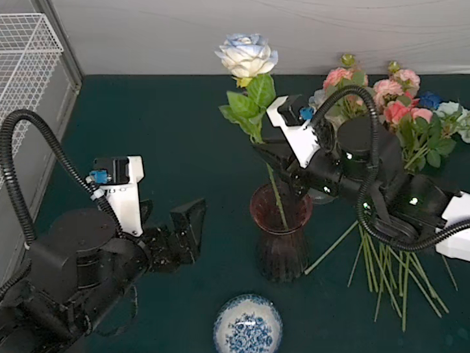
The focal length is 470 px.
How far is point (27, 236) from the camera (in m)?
0.421
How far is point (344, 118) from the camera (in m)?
1.068
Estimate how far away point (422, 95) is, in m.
1.136
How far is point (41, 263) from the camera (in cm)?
42.4
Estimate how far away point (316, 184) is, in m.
0.622
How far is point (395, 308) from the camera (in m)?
0.856
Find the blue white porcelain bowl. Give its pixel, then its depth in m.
(247, 330), 0.829 m
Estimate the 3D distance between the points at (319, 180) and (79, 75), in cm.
89.1
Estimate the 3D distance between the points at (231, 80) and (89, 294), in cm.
30.2
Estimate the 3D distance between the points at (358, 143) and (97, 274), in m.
0.301
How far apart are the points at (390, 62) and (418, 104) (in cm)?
15.1
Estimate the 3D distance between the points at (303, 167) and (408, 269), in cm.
40.2
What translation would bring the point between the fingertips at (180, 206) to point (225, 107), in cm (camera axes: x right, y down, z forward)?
5.8, -13.5, 2.3
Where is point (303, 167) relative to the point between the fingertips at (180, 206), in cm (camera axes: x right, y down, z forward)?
16.6, -5.5, -1.7
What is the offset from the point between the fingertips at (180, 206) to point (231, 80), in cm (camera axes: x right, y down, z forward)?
7.0, -17.0, -1.4
